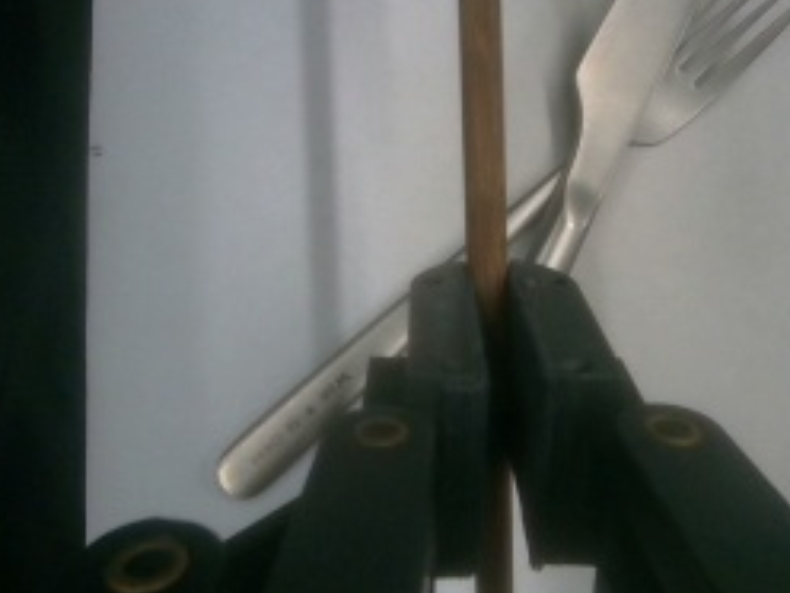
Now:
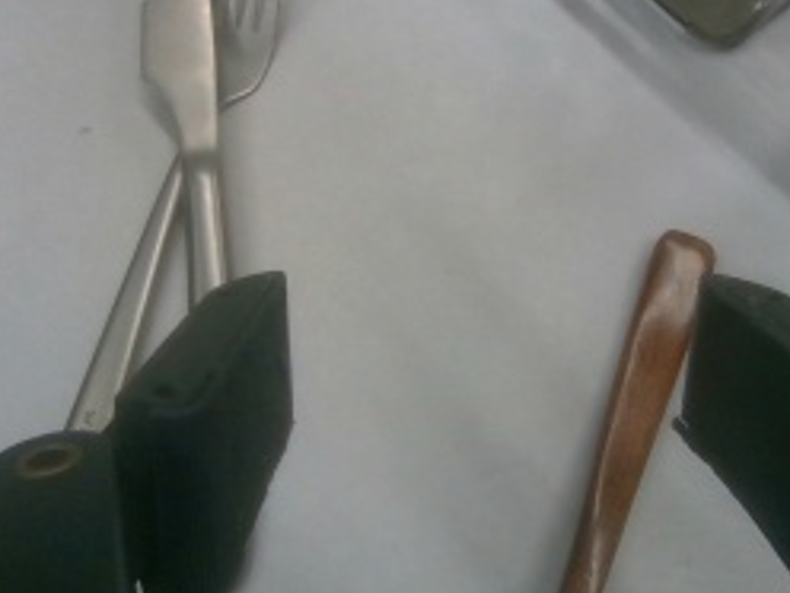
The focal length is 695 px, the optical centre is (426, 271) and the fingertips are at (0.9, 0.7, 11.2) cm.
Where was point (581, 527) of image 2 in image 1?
out of view
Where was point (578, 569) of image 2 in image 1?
out of view
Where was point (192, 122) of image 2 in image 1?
[592, 150]
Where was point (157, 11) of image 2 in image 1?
[626, 11]
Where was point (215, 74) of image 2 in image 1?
[638, 112]
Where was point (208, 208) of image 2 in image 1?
[560, 249]
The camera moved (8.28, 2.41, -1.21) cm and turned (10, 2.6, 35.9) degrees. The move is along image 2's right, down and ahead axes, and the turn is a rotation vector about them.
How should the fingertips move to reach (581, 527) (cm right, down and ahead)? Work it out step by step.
In image 1: out of view, so can't triangulate
Depth ≈ 15.7 cm
Right of the camera = (x − centre x) × depth ÷ focal length = (581 − 426) × 15.7 ÷ 695 = 3.5 cm
Down from the camera = (y − centre y) × depth ÷ focal length = (527 − 271) × 15.7 ÷ 695 = 5.8 cm
From the fingertips = (right, down, depth) − fingertips = (3.5, 5.8, 15.7) − (0.9, 0.7, 11.2) = (2.6, 5.1, 4.5) cm
If I closed now, would that point be between the fingertips? no
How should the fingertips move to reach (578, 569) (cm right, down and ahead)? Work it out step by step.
In image 1: out of view, so can't triangulate
Depth ≈ 15.2 cm
Right of the camera = (x − centre x) × depth ÷ focal length = (578 − 426) × 15.2 ÷ 695 = 3.3 cm
Down from the camera = (y − centre y) × depth ÷ focal length = (569 − 271) × 15.2 ÷ 695 = 6.5 cm
From the fingertips = (right, down, depth) − fingertips = (3.3, 6.5, 15.2) − (0.9, 0.7, 11.2) = (2.4, 5.8, 4.0) cm
If I closed now, would that point be between the fingertips? no
